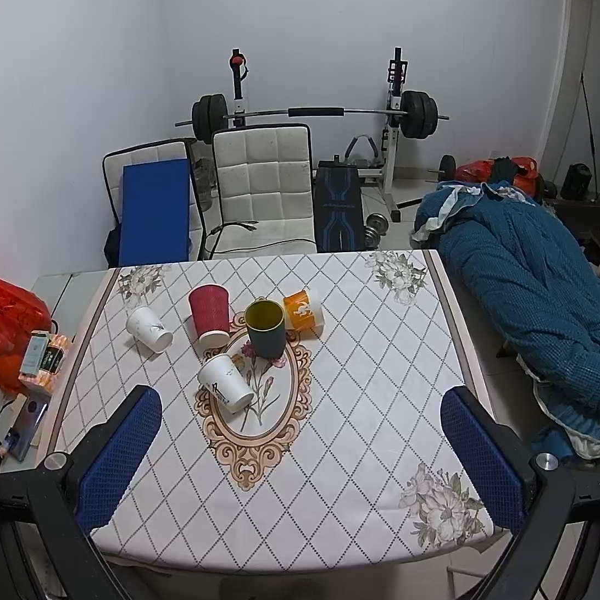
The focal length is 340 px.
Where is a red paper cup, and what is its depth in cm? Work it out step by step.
Pixel: (210, 315)
Edges: (192, 320), (229, 314)
Size in the image = sqrt((229 - 192)^2 + (320 - 314)^2) = 37 px
Actual size ≈ 7.5 cm
Depth = focal length * actual size / size in the image = 340 * 7.5 / 37 = 68.9 cm
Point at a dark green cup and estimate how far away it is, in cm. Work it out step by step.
Pixel: (266, 329)
Edges: (259, 299), (275, 359)
Size in the image = sqrt((275 - 259)^2 + (359 - 299)^2) = 62 px
Actual size ≈ 11.8 cm
Depth = focal length * actual size / size in the image = 340 * 11.8 / 62 = 64.7 cm
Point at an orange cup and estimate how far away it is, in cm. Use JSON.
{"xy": [301, 309], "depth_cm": 63.5}
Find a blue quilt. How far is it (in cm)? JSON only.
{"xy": [539, 303], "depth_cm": 109.5}
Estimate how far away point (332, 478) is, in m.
0.478
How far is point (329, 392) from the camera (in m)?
0.586
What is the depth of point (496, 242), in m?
1.433
